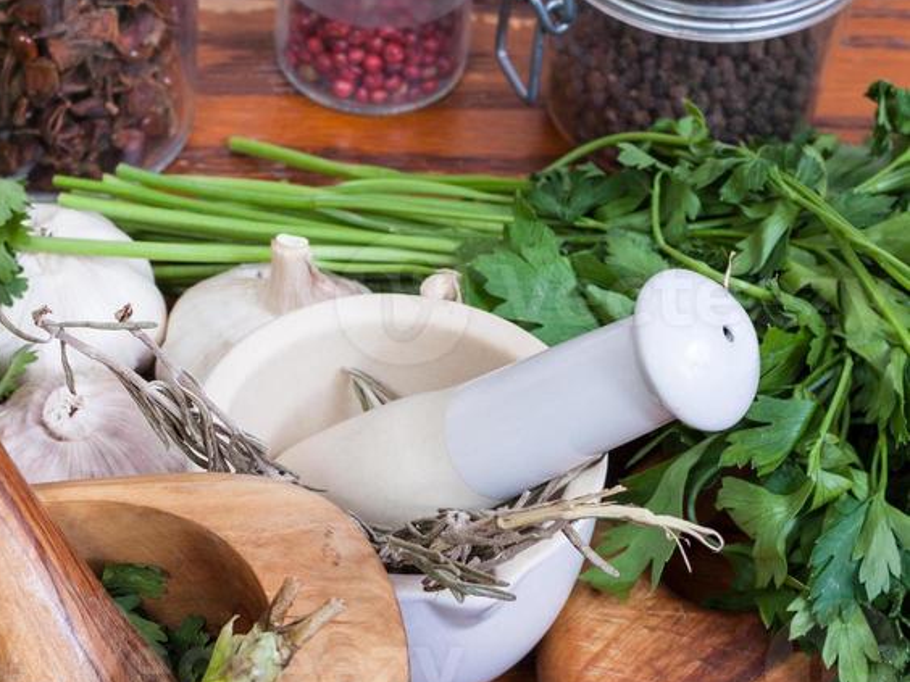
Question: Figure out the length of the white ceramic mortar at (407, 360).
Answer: 9.4 cm

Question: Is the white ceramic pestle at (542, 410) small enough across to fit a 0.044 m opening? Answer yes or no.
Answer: Yes

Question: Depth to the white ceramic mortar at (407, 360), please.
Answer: 68.3 cm

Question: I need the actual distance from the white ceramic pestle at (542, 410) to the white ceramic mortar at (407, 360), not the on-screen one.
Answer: 7.2 cm

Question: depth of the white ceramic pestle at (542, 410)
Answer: 61.7 cm

